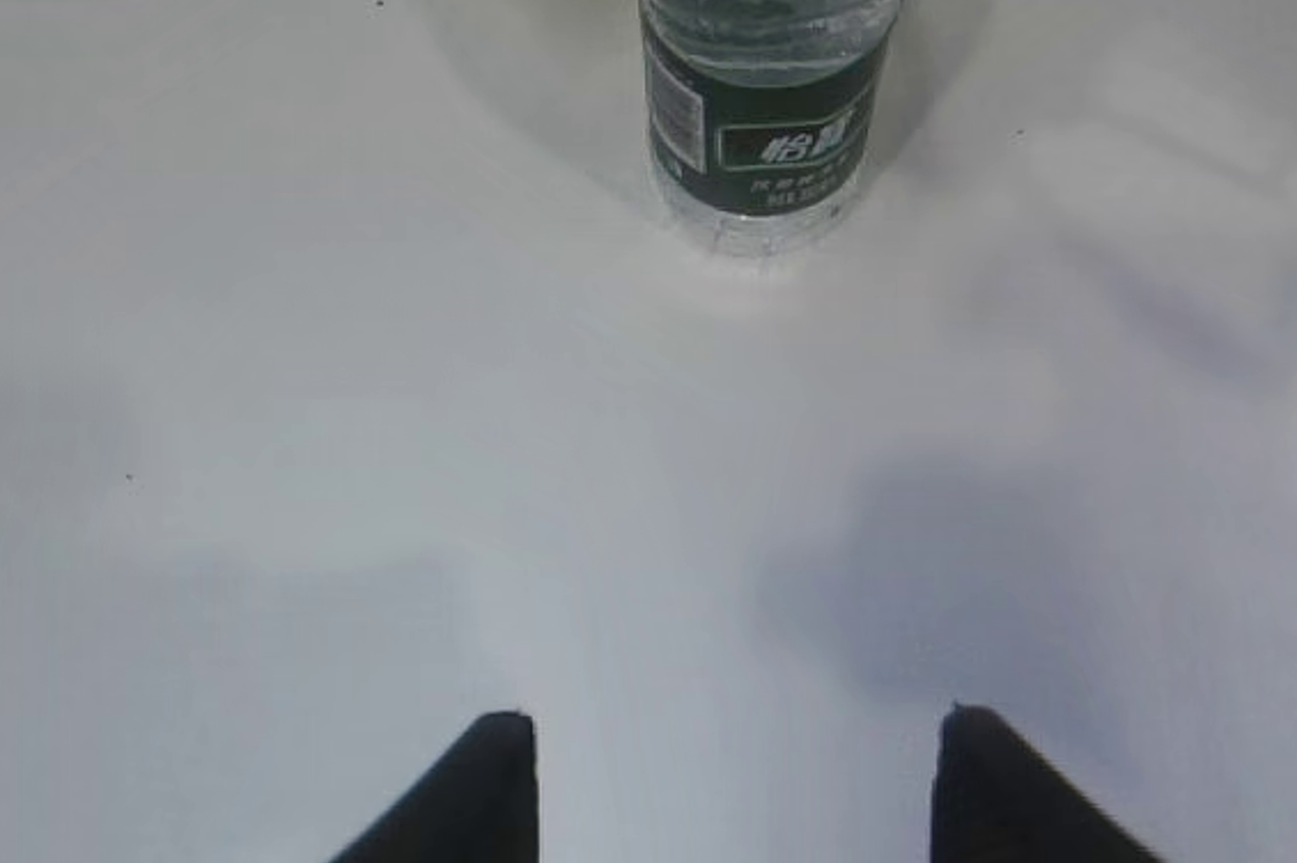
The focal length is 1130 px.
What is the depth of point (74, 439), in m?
0.313
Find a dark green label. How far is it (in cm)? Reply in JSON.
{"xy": [751, 152], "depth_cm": 27.5}
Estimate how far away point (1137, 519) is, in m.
0.307
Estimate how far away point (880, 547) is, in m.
0.304
